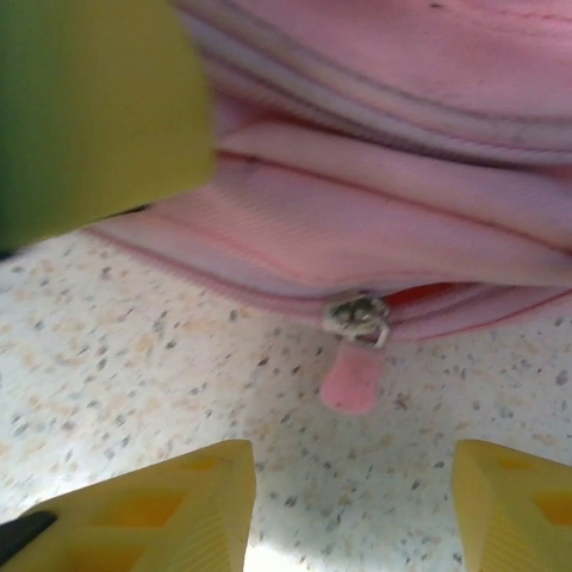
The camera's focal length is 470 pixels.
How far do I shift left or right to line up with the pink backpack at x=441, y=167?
right: 1.4 cm
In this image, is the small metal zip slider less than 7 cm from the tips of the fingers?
yes
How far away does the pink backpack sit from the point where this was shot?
7.7 cm
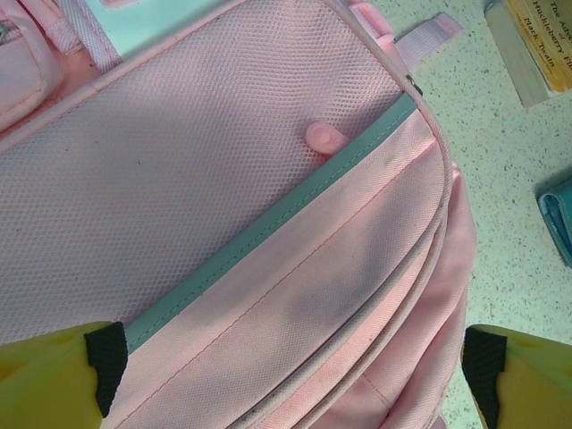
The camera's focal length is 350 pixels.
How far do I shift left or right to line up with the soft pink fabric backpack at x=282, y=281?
left: 0.4 cm
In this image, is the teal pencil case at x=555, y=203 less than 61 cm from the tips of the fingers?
yes
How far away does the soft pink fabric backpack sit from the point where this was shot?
15.2 cm
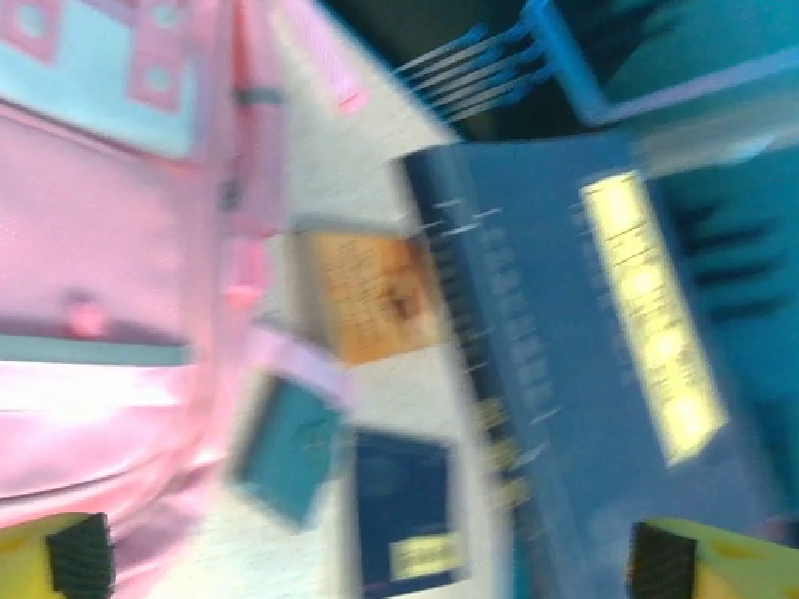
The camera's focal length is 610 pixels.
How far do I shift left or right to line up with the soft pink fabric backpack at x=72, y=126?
left: 12.6 cm
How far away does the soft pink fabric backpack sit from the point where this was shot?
25.5 cm
